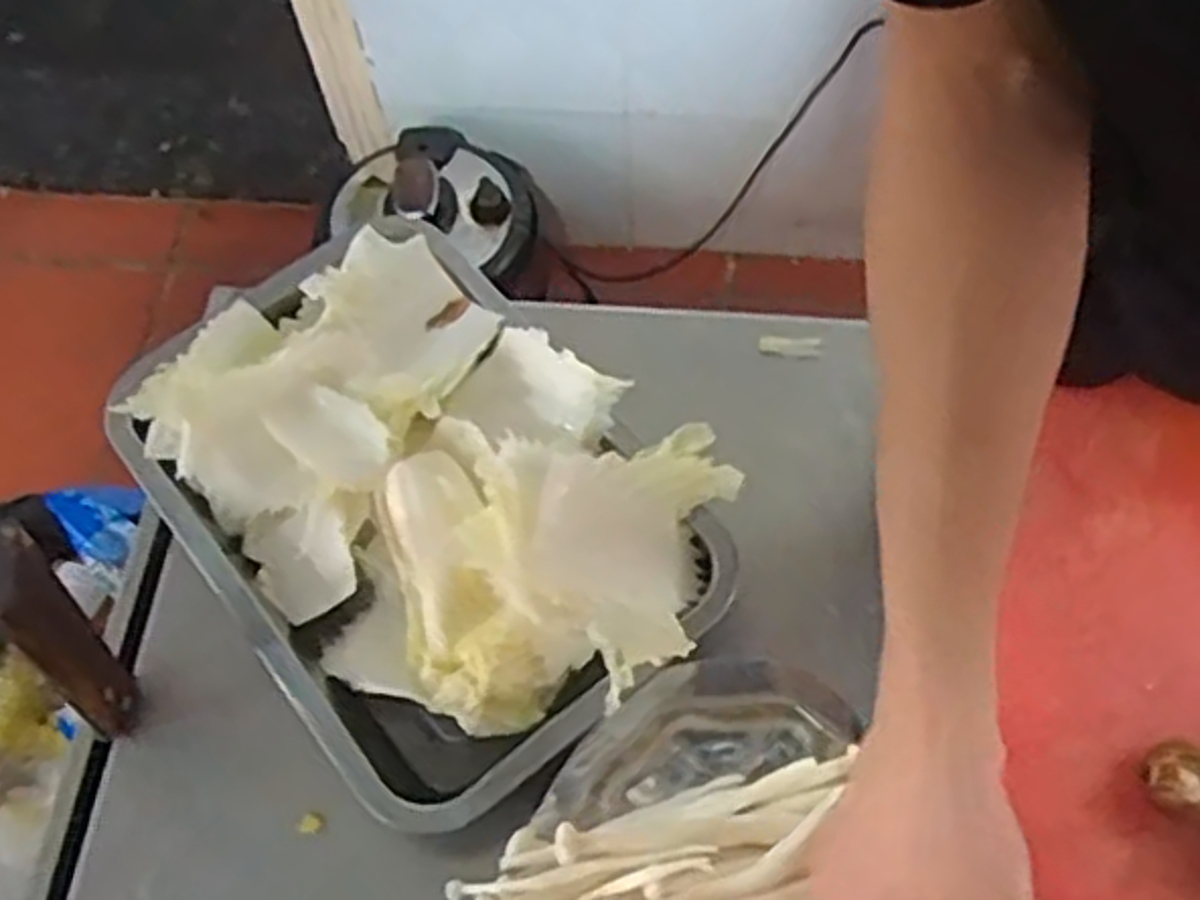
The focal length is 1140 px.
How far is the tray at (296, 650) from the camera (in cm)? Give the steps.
Endpoints: (215, 287), (584, 735)
True size ≈ 29.5 cm
Size in the image = √((584 − 215)² + (735 − 287)²) = 580 px
Depth = focal length × true size ÷ size in the image = 1140 × 29.5 ÷ 580 = 58.0 cm
